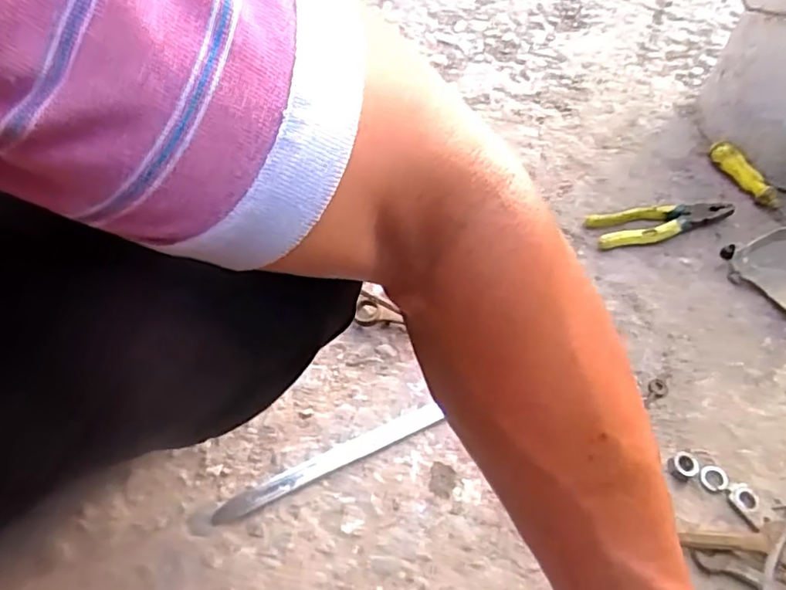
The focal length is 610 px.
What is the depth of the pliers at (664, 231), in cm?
77.1
